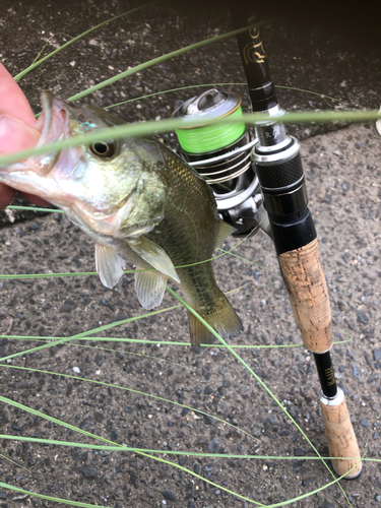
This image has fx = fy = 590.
line length the fishing rod at (274, 209) to the green fishing line at (210, 136) - 7 cm.
the cork rod handle at (308, 295) tip-to-tip length - 8 cm.
width of the cork rod handle at (308, 295) in scene - 3 cm.
longest extent of the green fishing line - 5 cm.
